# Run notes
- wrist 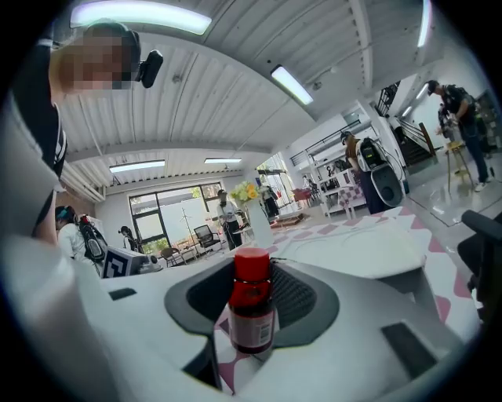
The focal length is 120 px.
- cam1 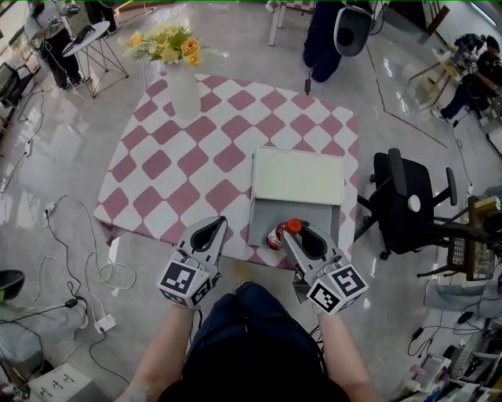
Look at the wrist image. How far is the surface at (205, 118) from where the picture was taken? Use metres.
2.05 metres
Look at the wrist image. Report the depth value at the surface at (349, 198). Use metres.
1.50 metres
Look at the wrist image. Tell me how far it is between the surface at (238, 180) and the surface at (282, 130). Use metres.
2.69 metres
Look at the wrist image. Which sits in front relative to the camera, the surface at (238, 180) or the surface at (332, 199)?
The surface at (332, 199)
